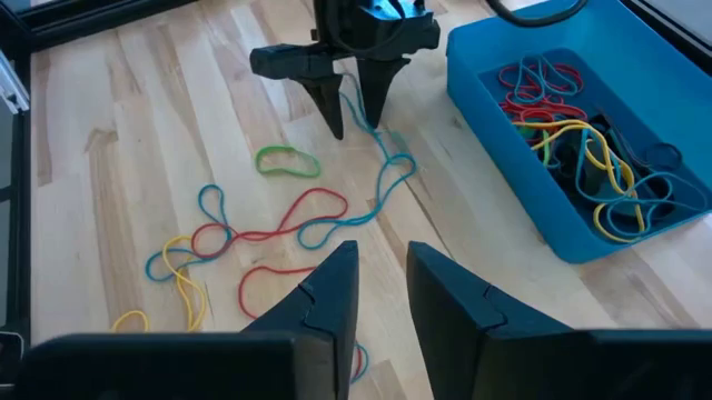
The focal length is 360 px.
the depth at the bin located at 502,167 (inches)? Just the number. 13.6
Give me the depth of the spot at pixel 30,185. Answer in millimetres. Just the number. 388
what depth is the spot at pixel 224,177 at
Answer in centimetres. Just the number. 37.6
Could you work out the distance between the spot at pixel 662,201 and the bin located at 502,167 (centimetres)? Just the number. 13.5
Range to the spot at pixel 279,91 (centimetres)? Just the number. 43.0
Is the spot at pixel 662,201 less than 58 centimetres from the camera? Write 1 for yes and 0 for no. 1
